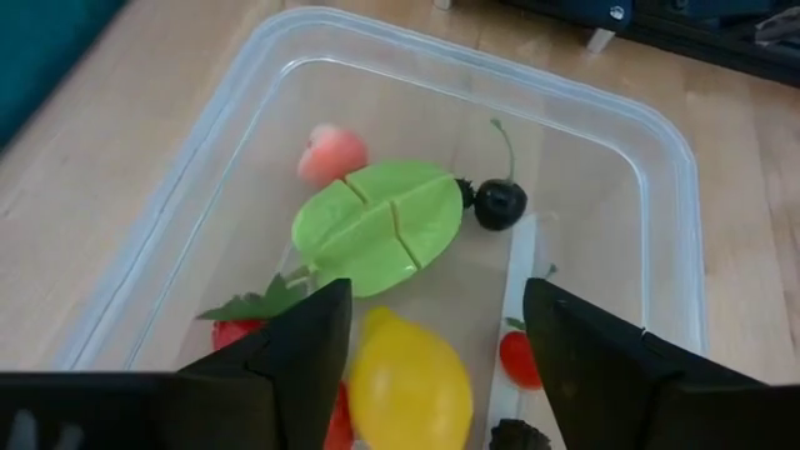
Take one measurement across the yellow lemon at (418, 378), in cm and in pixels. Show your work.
Actual size ≈ 4.2 cm
Edge pixels: (349, 378), (469, 378)
Size in pixels = 469 - 349 = 120 px
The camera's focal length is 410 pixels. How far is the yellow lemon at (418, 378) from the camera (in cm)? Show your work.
Distance from the camera = focal length · actual size / size in pixels = 410 · 4.2 / 120 = 14.3 cm
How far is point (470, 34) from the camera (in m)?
0.258
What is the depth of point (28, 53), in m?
0.205
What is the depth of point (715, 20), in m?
0.254
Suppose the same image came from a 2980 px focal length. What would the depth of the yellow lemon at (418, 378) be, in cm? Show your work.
Distance from the camera = focal length · actual size / size in pixels = 2980 · 4.2 / 120 = 104.3 cm
